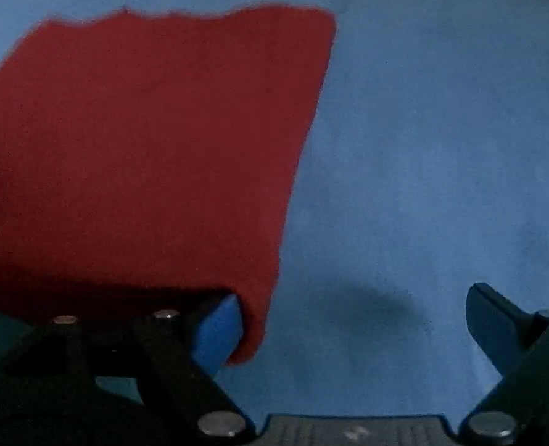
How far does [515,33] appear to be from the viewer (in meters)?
0.384

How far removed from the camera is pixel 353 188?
7.53 inches

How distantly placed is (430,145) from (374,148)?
0.030m

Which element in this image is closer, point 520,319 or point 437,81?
point 520,319

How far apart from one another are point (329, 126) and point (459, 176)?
71mm

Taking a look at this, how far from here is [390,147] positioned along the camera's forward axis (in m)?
0.216

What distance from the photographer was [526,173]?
0.202 meters

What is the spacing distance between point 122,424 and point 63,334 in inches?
1.49

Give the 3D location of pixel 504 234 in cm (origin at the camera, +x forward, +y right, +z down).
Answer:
(17.0, 9.3, 0.5)

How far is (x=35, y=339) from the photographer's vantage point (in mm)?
87

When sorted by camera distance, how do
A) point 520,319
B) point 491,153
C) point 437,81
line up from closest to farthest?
point 520,319
point 491,153
point 437,81

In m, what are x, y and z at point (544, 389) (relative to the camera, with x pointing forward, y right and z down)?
(0.062, 0.043, 0.028)

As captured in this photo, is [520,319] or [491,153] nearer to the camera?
[520,319]

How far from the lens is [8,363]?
0.257 feet

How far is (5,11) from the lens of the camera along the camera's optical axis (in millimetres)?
446

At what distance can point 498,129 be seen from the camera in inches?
9.30

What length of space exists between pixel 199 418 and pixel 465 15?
479mm

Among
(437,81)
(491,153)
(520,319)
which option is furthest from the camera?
(437,81)

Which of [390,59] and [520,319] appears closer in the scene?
[520,319]

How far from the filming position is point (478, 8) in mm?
443

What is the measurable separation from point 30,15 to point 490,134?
476 mm

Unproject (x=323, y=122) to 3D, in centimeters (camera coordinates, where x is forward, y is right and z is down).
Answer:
(23.3, 2.5, -5.2)

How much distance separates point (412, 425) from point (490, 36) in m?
0.419
